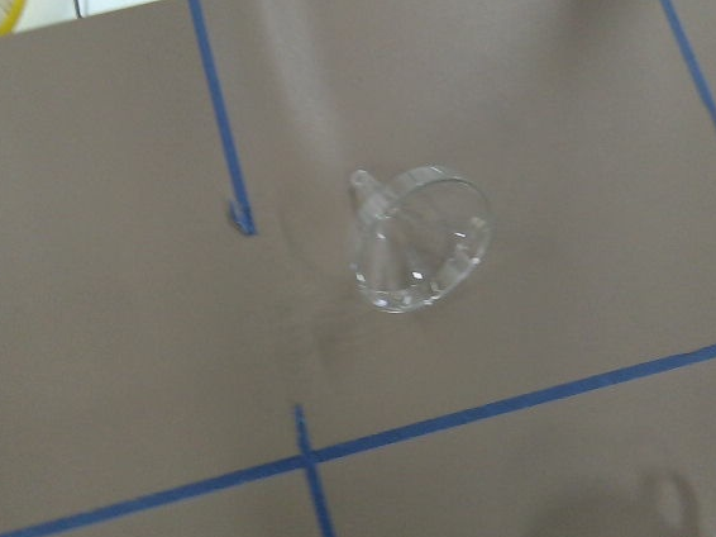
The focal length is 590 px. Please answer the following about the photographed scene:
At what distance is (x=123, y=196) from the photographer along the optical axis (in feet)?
1.52

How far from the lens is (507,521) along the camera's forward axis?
419 mm

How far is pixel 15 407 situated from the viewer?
42.9 centimetres

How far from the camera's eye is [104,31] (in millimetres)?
495

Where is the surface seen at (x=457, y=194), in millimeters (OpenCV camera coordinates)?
(79, -59, 471)

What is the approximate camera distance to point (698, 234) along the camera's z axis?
468mm

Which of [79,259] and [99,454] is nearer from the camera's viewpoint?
[99,454]

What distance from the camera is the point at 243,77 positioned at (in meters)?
0.49

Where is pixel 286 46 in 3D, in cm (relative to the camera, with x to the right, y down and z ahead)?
(-6.0, -18.5, 49.6)

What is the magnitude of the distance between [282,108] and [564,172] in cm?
23.4

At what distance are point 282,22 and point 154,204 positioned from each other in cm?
18.7

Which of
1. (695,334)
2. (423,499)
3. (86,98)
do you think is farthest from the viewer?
(86,98)

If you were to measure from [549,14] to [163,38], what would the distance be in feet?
1.07

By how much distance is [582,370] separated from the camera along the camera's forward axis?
44.3 centimetres

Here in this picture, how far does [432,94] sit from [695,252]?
0.24m

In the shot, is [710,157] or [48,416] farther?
[710,157]

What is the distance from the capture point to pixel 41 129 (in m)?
0.48

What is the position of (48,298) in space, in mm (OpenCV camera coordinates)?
(-235, 23, 446)

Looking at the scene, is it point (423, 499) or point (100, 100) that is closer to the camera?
point (423, 499)

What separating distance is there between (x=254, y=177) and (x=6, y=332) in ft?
0.72

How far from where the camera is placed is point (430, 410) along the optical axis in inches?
17.09

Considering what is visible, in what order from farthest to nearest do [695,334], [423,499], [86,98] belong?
[86,98], [695,334], [423,499]

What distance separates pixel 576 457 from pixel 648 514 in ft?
0.21
